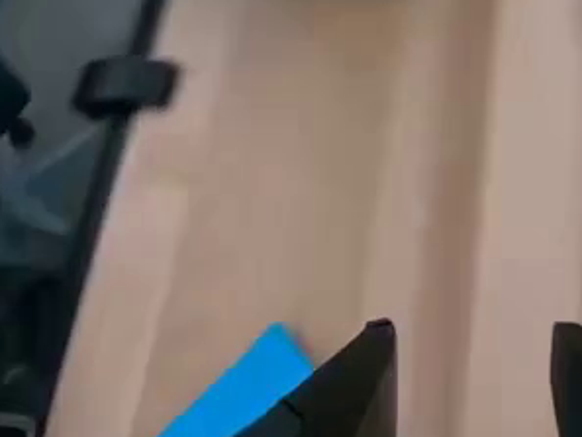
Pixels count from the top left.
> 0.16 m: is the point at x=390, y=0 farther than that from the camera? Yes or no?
Yes
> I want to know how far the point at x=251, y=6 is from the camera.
0.342 m
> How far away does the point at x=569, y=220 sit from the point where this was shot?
0.234 m
